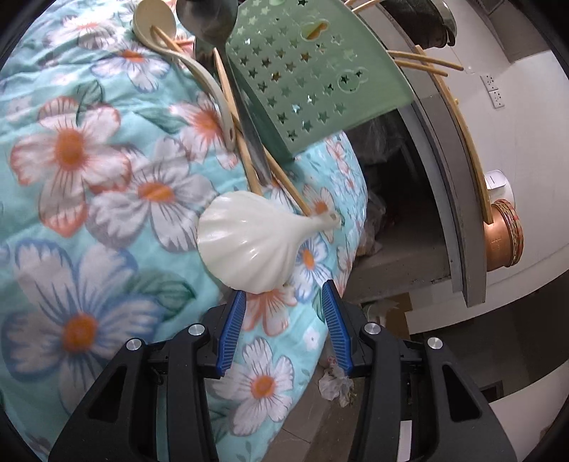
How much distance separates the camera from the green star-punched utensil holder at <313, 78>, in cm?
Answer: ~14 cm.
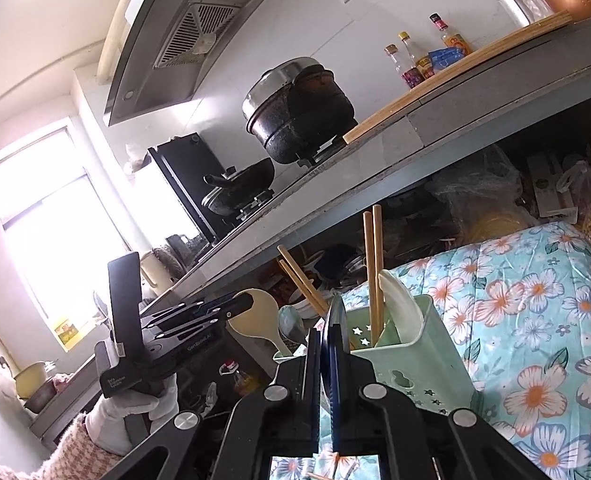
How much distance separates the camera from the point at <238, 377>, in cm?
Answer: ~126 cm.
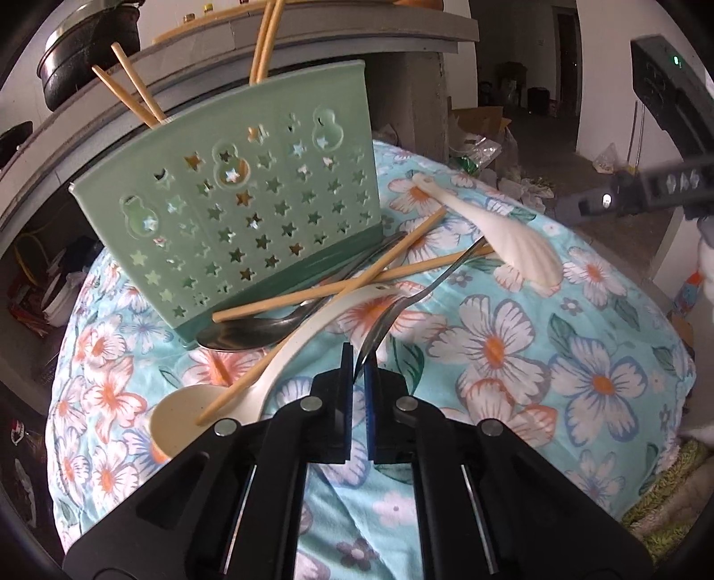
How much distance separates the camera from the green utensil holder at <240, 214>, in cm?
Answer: ~14 cm.
